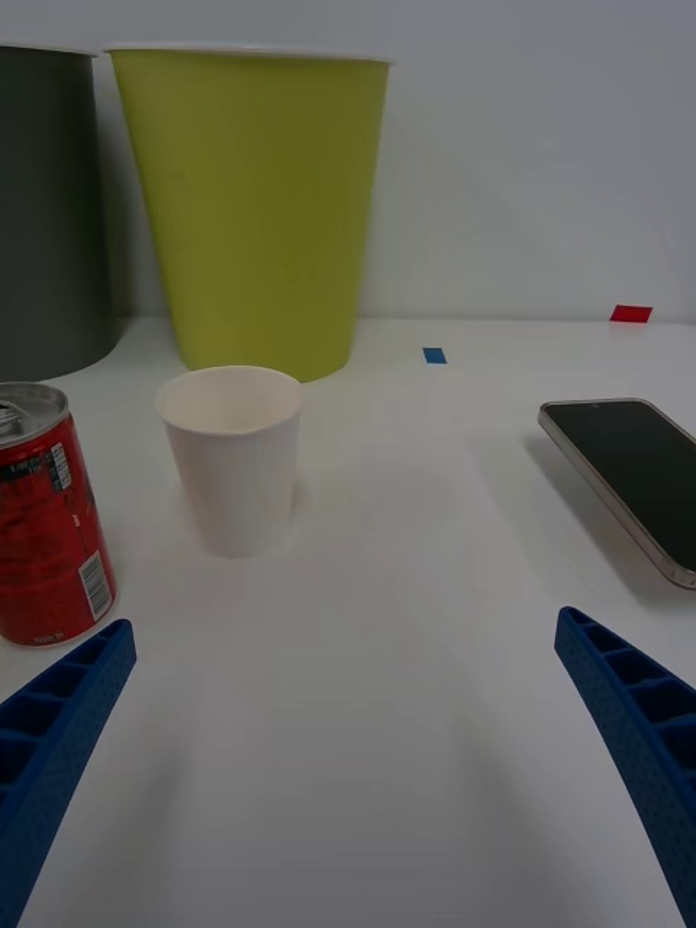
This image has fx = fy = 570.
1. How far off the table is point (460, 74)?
Approximately 22.4 cm.
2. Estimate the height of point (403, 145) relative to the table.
Approximately 16.7 cm.
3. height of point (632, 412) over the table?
Approximately 3.9 cm.
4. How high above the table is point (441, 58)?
Approximately 23.5 cm.
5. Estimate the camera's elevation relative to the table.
Approximately 20.7 cm.
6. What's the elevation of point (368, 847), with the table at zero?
Approximately 0.0 cm.
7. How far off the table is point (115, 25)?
Approximately 24.8 cm.
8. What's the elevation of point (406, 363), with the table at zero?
Approximately 0.0 cm.
